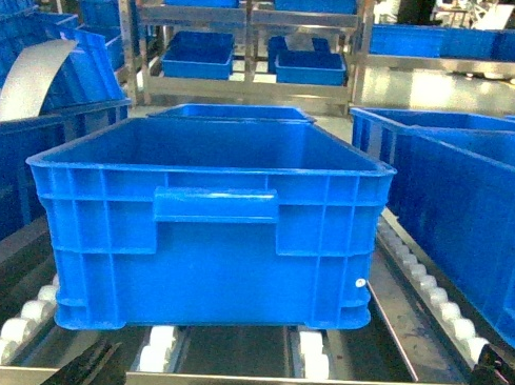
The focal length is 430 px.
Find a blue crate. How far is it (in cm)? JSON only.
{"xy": [187, 222], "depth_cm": 36.7}
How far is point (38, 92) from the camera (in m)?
0.679
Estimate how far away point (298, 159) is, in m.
0.768
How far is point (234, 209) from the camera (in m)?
0.350
